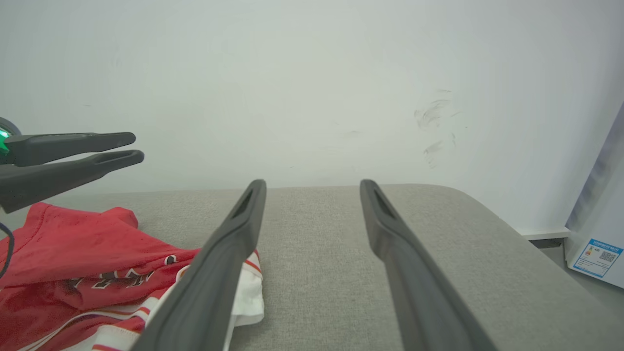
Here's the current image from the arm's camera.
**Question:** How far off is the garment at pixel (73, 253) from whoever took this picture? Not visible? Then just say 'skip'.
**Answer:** ~0.25 m

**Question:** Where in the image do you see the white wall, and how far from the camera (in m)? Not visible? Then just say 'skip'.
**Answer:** (312, 73), 0.55 m

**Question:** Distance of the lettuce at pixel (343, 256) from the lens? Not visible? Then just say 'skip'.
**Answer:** skip

